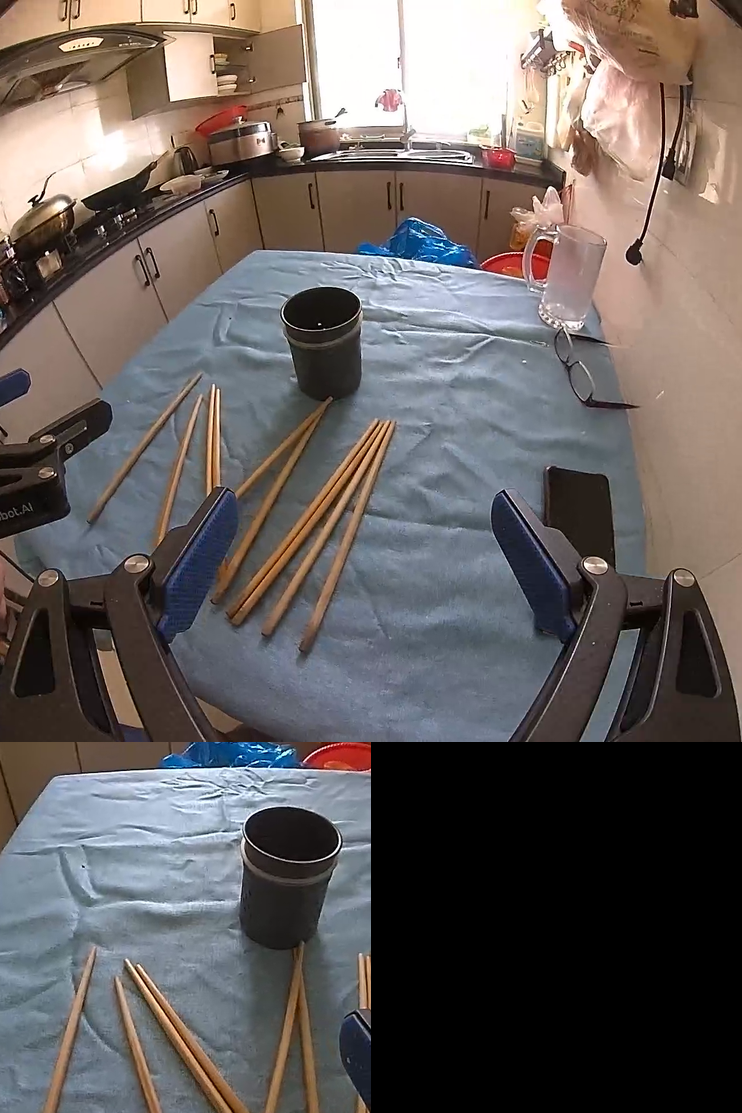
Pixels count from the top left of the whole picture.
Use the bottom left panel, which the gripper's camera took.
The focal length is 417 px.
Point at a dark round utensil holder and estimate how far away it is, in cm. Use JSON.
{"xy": [290, 881], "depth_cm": 30.3}
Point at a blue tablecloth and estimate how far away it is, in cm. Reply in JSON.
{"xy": [142, 847], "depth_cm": 49.2}
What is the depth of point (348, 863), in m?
0.44
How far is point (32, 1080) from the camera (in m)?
0.27
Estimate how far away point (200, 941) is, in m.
0.37
